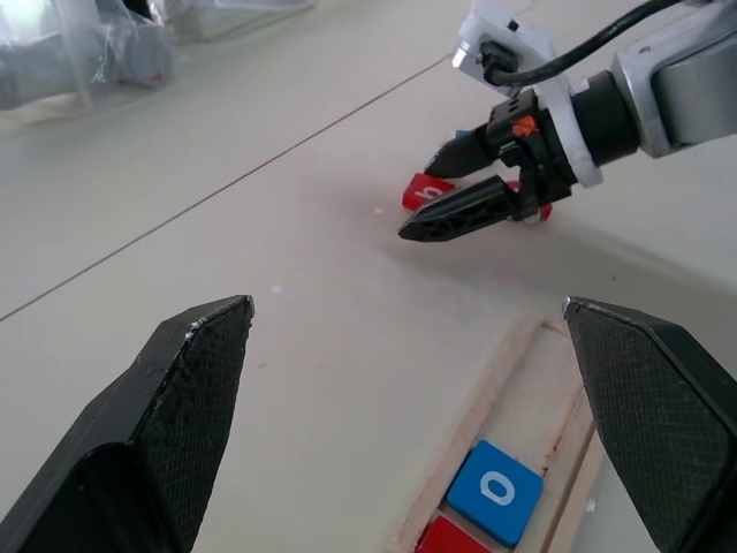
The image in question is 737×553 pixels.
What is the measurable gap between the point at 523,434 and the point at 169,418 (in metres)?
0.183

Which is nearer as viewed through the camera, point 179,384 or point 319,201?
point 179,384

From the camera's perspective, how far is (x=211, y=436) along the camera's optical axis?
0.077m

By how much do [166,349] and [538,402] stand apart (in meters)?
0.193

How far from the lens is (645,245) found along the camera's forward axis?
0.963ft

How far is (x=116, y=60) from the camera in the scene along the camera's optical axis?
39.8cm

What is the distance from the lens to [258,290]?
0.863 ft

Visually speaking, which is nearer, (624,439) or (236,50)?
(624,439)

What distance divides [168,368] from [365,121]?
35.0 cm

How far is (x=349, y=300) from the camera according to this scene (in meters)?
0.262

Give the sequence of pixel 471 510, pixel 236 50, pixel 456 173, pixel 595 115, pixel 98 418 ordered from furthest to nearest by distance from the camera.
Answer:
pixel 236 50 → pixel 456 173 → pixel 595 115 → pixel 471 510 → pixel 98 418

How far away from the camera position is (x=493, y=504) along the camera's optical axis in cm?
18.1

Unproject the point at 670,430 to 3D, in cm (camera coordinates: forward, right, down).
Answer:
(6.7, 4.5, 2.3)

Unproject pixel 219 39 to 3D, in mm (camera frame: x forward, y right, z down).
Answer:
(497, -163, -262)

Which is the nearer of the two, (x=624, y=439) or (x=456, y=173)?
(x=624, y=439)

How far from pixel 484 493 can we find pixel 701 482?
137 mm

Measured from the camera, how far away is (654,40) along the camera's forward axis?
214 millimetres

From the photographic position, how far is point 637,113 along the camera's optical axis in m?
0.219

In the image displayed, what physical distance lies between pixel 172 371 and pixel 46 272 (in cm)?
26.0

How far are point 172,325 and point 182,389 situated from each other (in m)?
0.014

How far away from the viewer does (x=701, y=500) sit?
0.199 ft

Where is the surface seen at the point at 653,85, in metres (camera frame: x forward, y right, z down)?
(0.213, 0.136, -0.091)

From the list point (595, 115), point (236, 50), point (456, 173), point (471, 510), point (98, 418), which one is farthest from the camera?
point (236, 50)
